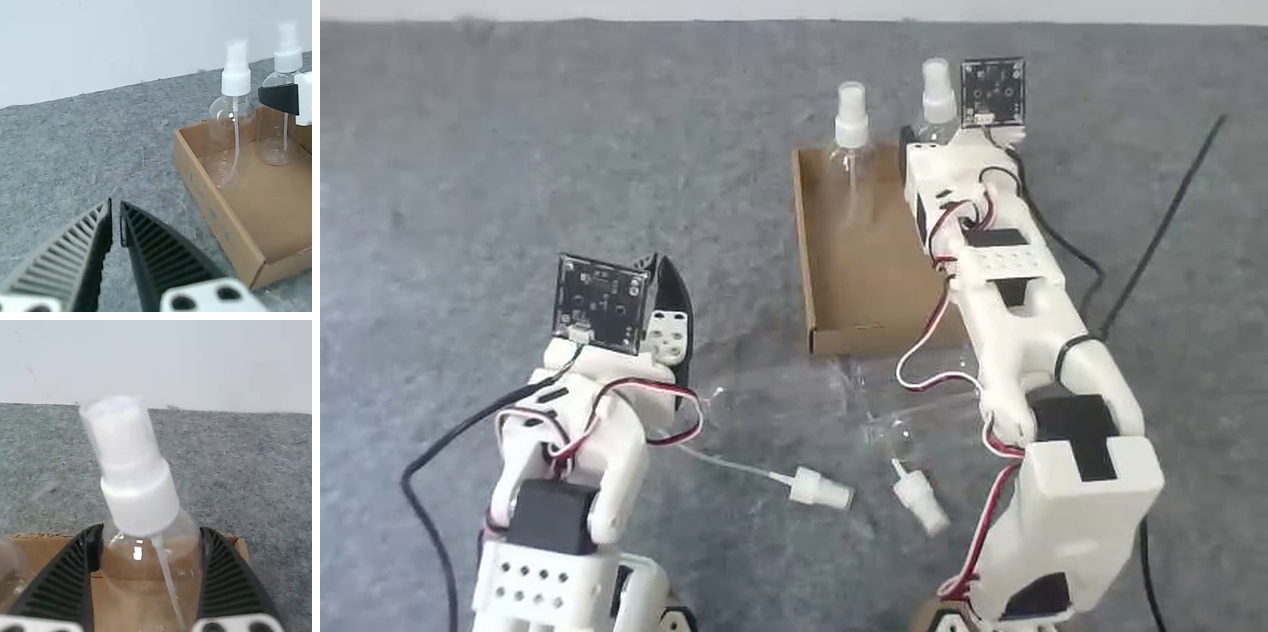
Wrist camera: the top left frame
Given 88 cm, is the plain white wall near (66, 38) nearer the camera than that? Yes
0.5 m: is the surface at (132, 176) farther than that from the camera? No
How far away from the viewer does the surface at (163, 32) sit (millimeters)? 382 mm
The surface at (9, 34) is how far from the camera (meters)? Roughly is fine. 0.34 m
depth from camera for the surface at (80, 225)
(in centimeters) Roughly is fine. 11 cm
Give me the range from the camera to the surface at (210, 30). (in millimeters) 396 mm
